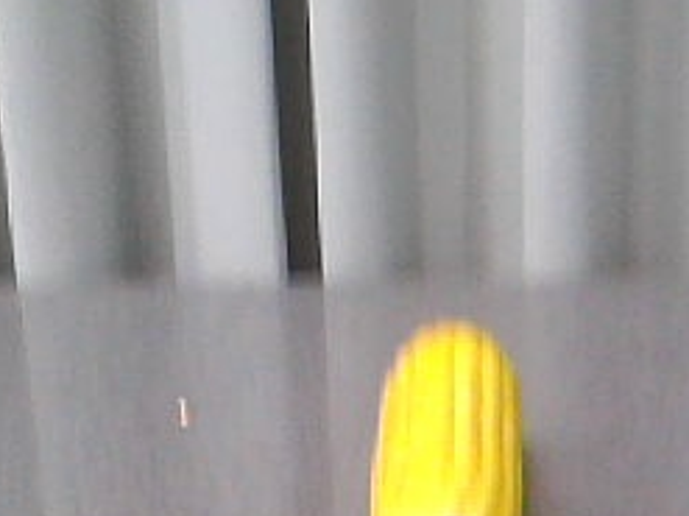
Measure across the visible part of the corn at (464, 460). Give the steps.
True size ≈ 4.8 cm
Edge pixels: (372, 460), (525, 460)
Size in the image = 525 - 372 = 153 px
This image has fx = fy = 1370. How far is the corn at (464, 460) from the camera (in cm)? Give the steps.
Depth = focal length · true size / size in the image = 1370 · 4.8 / 153 = 43.0 cm
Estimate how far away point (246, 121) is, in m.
0.748
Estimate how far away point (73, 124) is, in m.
0.764
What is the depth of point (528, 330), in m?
0.672
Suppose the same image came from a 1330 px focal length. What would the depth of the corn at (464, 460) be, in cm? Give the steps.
Depth = focal length · true size / size in the image = 1330 · 4.8 / 153 = 41.7 cm
